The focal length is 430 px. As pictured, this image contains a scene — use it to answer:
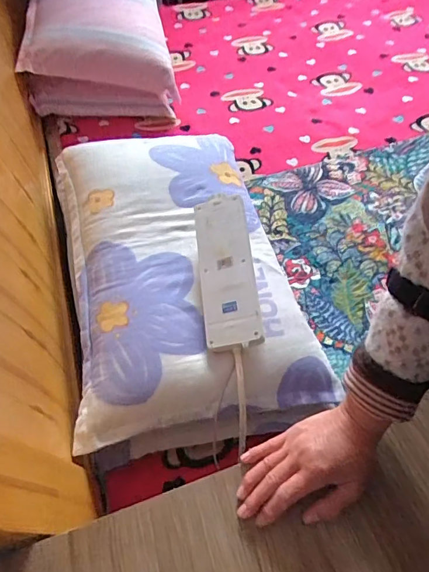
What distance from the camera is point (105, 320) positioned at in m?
0.72

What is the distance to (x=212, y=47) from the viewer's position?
1.72 metres

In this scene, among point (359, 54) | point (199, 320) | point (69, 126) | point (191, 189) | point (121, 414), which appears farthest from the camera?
point (359, 54)

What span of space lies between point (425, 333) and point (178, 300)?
17.20 inches

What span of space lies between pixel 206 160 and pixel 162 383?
557 millimetres

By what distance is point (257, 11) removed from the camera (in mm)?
1927

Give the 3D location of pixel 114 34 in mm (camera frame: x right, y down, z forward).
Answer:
(-278, -703, 1201)

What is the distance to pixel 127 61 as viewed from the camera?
1.24m

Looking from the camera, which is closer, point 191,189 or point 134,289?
point 134,289

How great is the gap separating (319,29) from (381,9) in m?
0.39

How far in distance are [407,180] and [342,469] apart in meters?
0.98

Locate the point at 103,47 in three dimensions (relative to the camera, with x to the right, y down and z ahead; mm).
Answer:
(-307, -661, 1191)

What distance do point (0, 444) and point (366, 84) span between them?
1599 millimetres

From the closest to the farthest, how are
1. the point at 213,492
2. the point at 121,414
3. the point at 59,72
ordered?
the point at 213,492
the point at 121,414
the point at 59,72

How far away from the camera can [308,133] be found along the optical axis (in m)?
1.34

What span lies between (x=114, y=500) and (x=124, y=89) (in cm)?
106.5

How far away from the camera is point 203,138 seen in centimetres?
104.8

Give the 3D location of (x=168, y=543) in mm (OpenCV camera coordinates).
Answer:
(-47, 259, 433)

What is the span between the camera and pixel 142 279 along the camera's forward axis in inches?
30.24

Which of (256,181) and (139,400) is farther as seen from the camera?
(256,181)

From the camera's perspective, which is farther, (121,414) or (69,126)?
(69,126)

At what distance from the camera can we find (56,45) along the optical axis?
3.962ft

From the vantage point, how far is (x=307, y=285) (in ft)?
3.19
